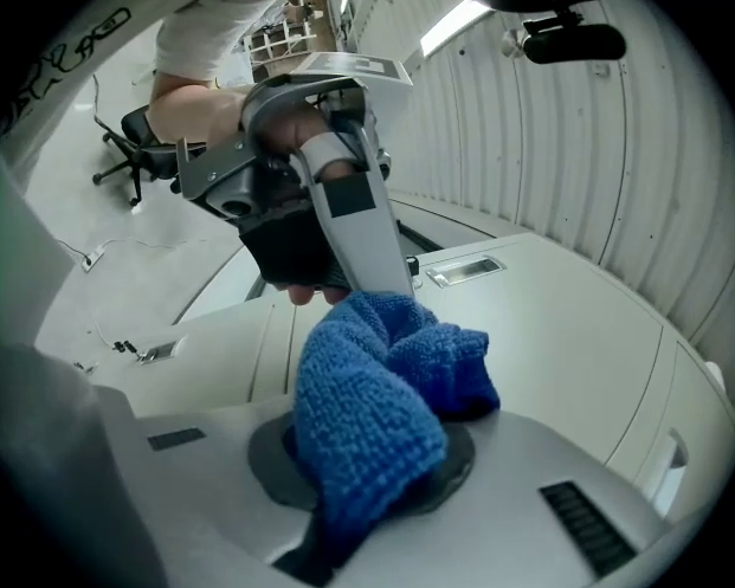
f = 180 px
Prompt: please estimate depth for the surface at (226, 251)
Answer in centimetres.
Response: 200.8 centimetres

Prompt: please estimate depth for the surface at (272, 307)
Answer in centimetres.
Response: 21.5 centimetres

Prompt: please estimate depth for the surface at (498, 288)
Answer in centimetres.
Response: 17.5 centimetres

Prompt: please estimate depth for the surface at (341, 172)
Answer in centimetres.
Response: 7.2 centimetres

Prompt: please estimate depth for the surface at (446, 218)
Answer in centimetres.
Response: 166.3 centimetres

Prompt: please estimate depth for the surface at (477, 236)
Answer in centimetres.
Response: 130.3 centimetres

